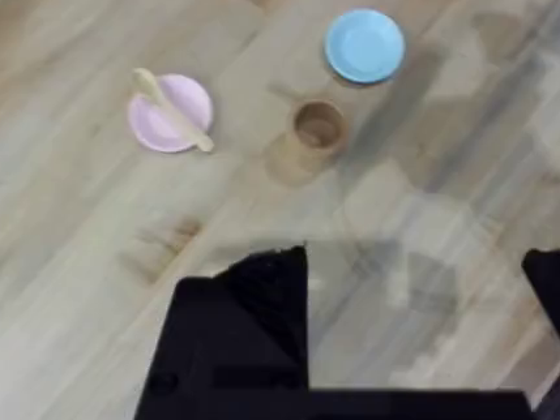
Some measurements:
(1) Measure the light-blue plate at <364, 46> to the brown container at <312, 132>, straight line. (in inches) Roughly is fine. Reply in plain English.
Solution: Looks like 4 inches.
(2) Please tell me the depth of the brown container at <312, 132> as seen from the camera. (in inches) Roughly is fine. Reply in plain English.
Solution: About 18 inches from the camera.
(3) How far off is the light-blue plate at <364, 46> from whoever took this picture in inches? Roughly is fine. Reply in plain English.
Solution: Roughly 19 inches.
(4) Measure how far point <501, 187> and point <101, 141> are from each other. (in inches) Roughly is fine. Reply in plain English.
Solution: Estimated: 16 inches.
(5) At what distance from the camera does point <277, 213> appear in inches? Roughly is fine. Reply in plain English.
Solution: Roughly 18 inches from the viewpoint.
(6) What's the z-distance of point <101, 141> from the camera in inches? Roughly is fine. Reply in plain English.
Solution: Roughly 19 inches.
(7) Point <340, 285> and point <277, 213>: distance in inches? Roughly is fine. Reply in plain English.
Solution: The distance is about 4 inches.
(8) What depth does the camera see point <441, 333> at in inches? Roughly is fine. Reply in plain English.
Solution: 17 inches from the camera.
